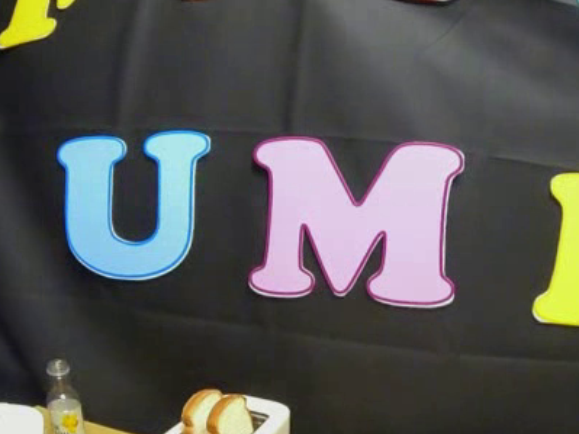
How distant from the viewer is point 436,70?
0.76m

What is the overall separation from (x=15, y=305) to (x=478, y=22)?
1.12 m

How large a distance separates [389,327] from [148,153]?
575 mm

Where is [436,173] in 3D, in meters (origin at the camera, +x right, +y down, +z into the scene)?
(0.244, -0.087, 0.753)

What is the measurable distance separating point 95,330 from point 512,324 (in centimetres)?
81.0

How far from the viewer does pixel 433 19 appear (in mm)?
759

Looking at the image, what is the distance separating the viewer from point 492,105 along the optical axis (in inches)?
28.90

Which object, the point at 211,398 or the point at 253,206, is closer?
the point at 211,398

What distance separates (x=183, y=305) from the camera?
0.84 meters

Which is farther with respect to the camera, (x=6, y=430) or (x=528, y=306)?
(x=528, y=306)

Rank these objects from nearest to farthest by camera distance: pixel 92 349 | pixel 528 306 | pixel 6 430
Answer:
pixel 6 430 < pixel 528 306 < pixel 92 349

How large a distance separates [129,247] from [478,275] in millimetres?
640

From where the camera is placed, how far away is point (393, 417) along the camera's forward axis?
2.454ft

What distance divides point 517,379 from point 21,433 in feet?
2.63

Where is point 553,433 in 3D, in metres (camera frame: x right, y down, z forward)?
(0.499, 0.442, 0.682)

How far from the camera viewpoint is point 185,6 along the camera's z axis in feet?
2.85

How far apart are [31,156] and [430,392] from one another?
37.43 inches

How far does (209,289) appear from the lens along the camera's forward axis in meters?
0.84

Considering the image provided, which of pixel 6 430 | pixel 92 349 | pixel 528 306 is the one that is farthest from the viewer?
pixel 92 349

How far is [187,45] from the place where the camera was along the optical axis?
0.86 meters

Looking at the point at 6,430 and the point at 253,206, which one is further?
the point at 253,206

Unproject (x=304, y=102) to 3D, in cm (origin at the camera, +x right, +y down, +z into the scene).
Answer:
(2.5, -23.3, 81.1)

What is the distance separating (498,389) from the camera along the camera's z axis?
2.334 feet
